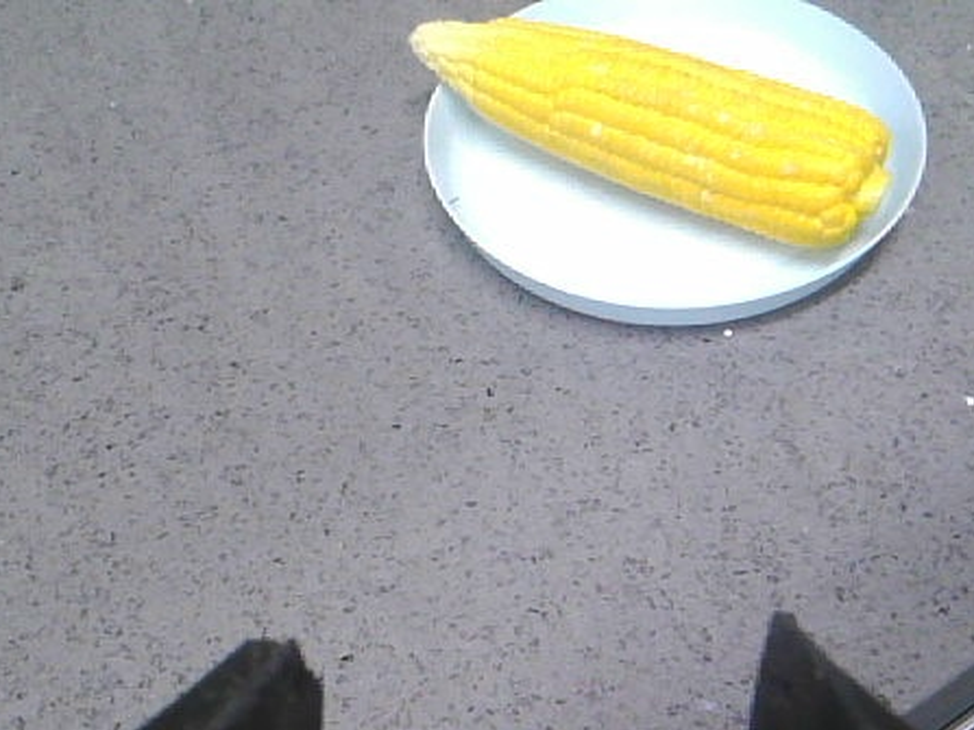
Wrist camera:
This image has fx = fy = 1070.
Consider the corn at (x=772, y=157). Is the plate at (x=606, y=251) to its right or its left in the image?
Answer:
left
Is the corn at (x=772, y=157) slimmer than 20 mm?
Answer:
no
